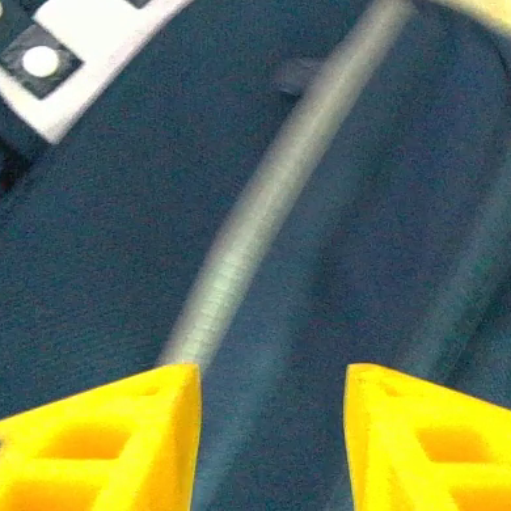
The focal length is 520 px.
**Question:** Are my finger tips less than 2.4 inches off from the backpack @ column 397, row 184? (Y/N)
**Answer:** N

